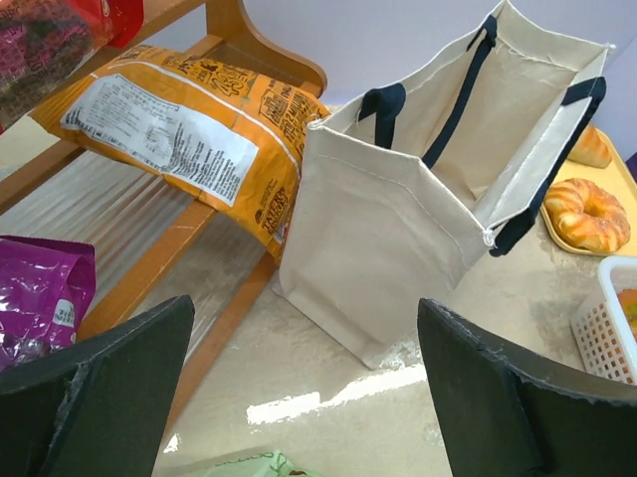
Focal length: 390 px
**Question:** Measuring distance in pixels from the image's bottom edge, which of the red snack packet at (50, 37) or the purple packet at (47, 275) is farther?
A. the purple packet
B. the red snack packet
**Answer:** B

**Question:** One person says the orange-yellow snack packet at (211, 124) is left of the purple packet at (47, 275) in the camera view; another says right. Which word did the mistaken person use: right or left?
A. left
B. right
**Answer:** A

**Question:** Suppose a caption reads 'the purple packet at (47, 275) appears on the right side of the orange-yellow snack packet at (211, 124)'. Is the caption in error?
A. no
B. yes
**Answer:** B

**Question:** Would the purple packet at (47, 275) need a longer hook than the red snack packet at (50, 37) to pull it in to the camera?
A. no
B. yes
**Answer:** B

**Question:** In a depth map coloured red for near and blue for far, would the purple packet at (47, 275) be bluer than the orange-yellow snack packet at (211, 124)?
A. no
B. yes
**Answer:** A

